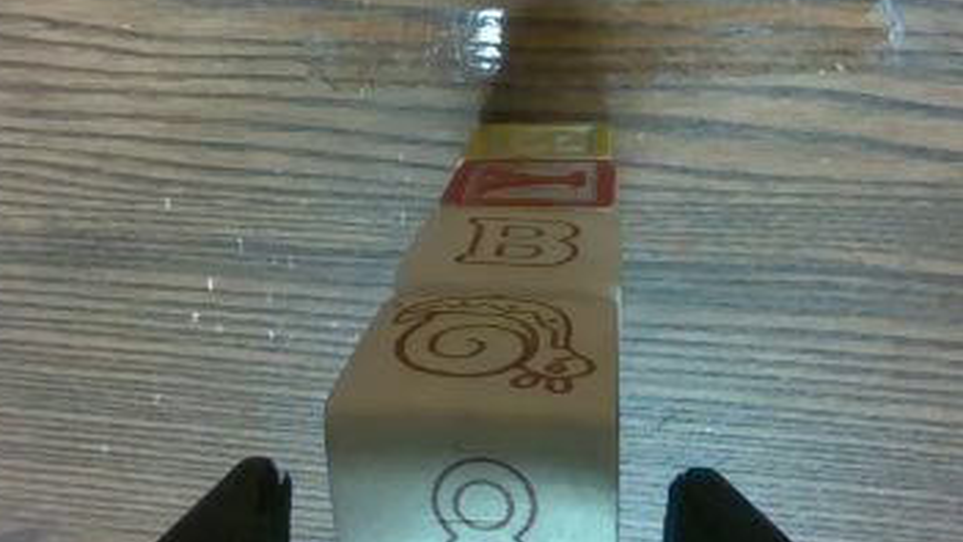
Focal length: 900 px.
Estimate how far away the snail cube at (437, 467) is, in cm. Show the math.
Physical size ≈ 2.9 cm
Endpoints: (331, 467), (617, 467)
Size in the image = 617 - 331 = 286 px
Depth = focal length × physical size / size in the image = 900 × 2.9 / 286 = 9.1 cm
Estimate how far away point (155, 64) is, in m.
0.211
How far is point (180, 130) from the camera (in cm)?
21.5
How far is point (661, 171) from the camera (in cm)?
20.4
